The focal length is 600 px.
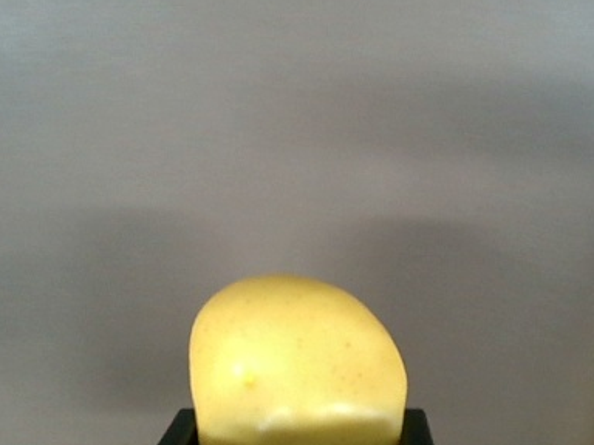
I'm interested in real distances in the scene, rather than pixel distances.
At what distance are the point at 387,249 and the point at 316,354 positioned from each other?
121mm

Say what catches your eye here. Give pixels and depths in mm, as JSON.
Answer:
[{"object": "potato", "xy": [294, 396], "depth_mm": 124}]

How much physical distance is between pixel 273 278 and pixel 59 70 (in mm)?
134

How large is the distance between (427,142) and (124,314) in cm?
14.2

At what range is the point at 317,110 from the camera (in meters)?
0.23

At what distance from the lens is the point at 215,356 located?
0.13 meters

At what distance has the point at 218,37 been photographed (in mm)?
224

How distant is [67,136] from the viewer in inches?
9.20

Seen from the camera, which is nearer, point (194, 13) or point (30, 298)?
point (194, 13)

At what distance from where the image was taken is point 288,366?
0.13 metres

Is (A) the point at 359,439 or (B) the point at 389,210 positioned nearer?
(A) the point at 359,439

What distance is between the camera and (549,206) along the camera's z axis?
0.24 m

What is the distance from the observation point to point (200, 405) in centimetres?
13.6

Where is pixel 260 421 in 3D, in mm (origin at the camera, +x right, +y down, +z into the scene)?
(-7, 41, 124)

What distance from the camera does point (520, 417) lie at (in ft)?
0.87

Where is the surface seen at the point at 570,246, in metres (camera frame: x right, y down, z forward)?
(0.114, 0.010, 0.243)

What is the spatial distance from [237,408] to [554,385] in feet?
0.62
